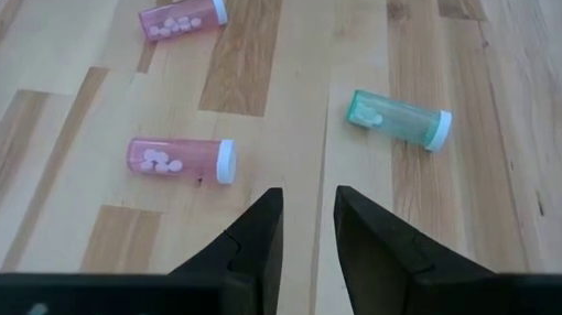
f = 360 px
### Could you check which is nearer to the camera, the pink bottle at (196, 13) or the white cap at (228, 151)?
white cap

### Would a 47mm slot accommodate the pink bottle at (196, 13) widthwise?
yep

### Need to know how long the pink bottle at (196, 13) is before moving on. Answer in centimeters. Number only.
6.3

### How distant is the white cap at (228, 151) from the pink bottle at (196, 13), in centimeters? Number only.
12.2

